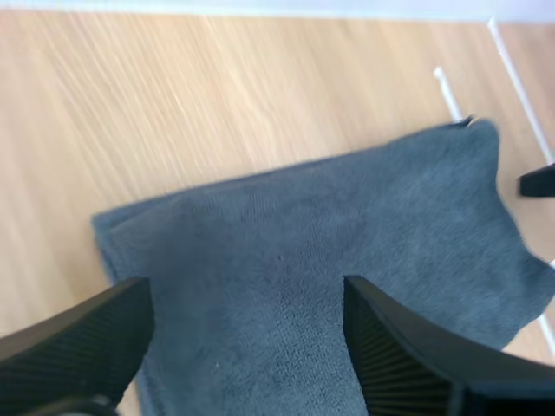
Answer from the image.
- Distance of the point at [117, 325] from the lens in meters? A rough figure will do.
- About 0.10 m
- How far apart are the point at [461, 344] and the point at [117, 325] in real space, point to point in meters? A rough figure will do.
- About 0.09 m
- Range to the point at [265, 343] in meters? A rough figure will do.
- About 0.17 m
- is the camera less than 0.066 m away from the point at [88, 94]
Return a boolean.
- False
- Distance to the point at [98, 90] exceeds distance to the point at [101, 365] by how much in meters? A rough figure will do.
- About 0.07 m
